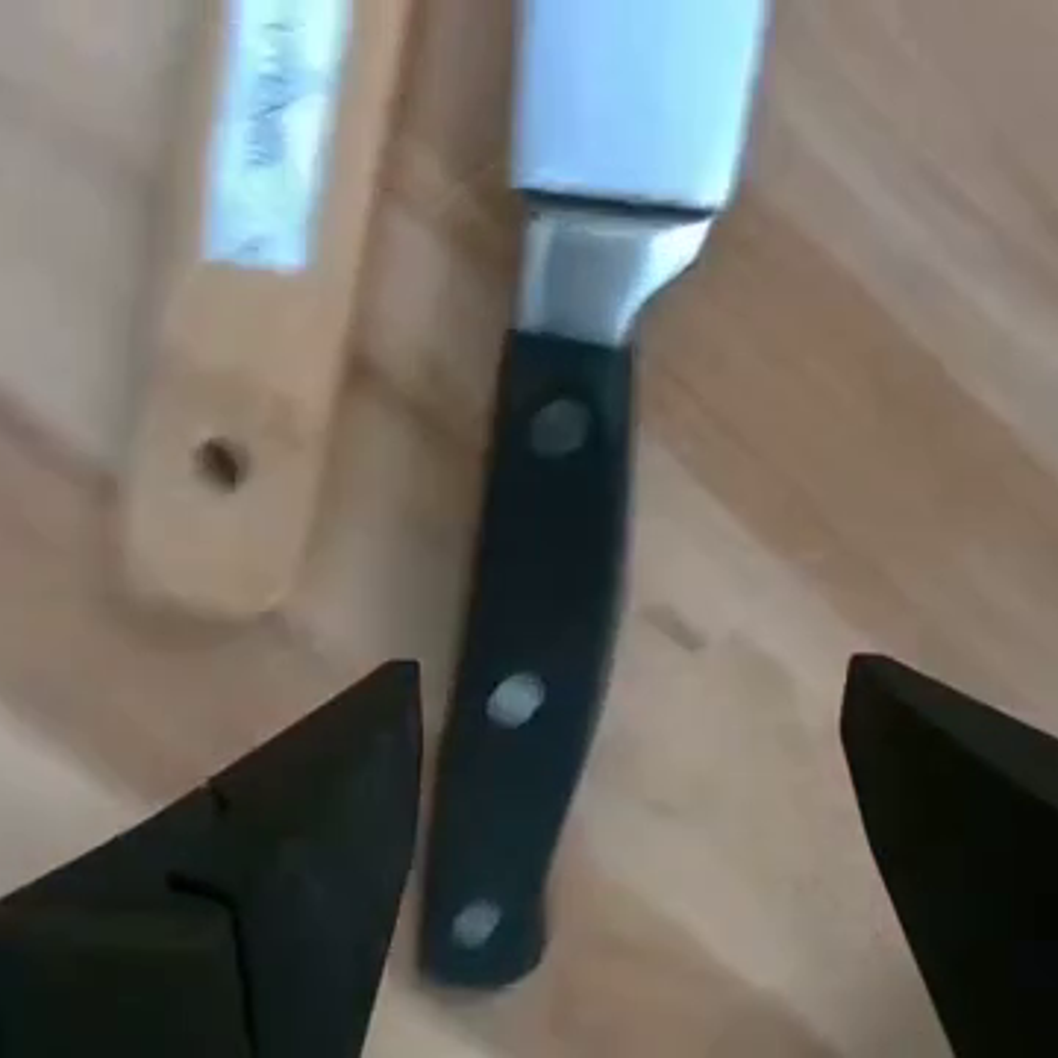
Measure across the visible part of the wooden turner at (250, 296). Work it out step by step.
Actual size ≈ 2.6 cm
Edge pixels: (163, 280), (351, 316)
Apparent size = √((351 − 163)² + (316 − 280)²) = 191 px
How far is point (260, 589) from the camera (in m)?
0.141
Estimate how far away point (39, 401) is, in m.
0.134
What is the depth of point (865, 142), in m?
0.115
